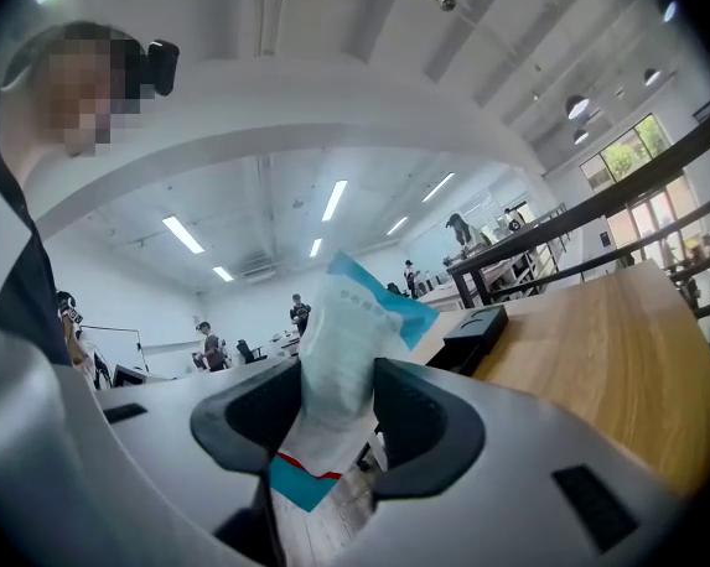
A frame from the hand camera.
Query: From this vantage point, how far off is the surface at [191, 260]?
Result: about 12.1 feet
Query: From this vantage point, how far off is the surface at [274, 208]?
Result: about 12.2 feet
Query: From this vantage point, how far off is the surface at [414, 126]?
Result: about 4.4 feet
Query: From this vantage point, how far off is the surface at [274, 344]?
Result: about 17.3 feet
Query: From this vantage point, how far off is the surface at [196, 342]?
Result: about 13.9 feet
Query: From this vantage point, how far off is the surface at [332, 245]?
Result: about 22.0 feet
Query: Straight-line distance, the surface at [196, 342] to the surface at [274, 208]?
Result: about 14.4 feet
